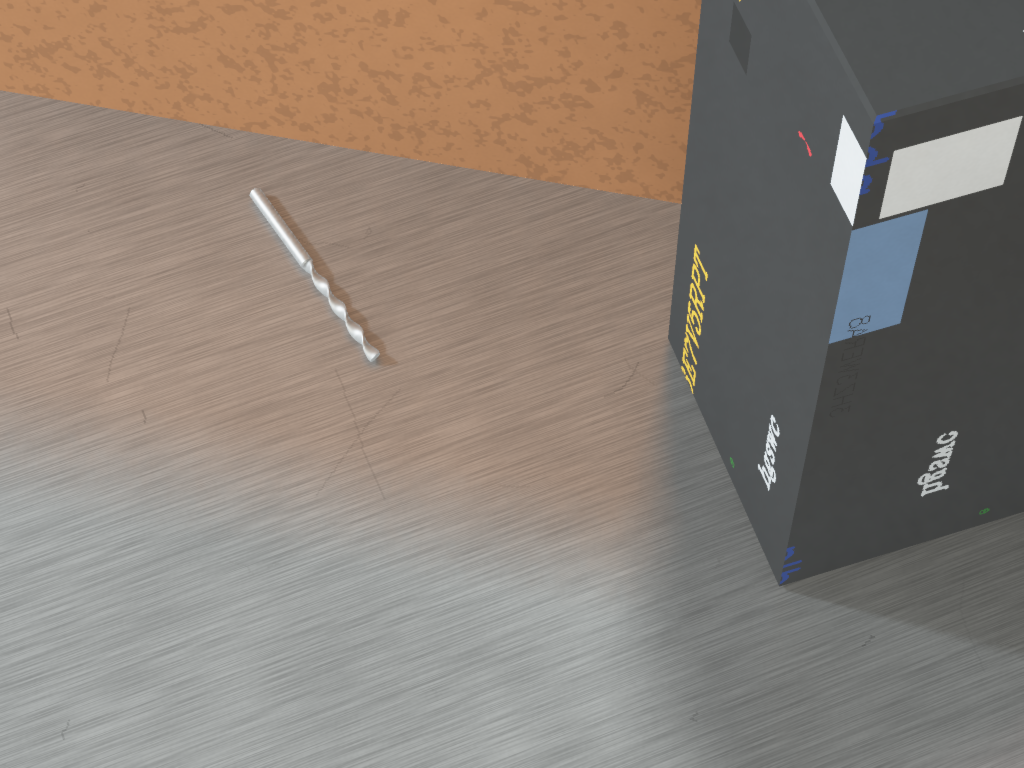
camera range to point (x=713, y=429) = 50.5cm
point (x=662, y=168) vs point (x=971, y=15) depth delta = 16.2cm
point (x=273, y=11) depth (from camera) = 51.6cm
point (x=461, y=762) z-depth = 46.8cm
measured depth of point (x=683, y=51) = 49.9cm
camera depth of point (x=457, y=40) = 51.1cm
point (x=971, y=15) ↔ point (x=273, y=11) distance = 19.2cm
